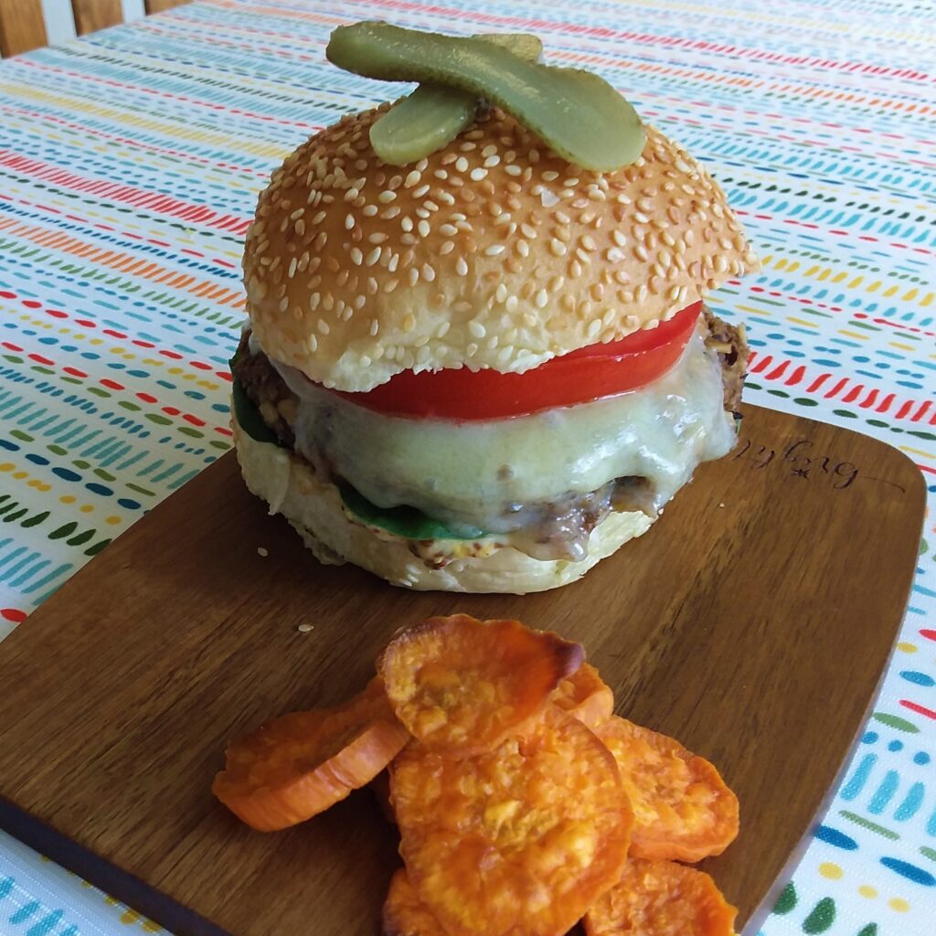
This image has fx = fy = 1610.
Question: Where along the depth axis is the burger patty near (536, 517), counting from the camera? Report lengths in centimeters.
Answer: 34.7

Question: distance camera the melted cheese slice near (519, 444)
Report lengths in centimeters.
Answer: 34.4

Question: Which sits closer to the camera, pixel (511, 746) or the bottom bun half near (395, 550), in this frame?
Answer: pixel (511, 746)

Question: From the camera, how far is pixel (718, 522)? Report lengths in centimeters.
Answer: 38.9

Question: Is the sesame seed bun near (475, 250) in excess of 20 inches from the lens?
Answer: no

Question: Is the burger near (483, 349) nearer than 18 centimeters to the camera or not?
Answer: no

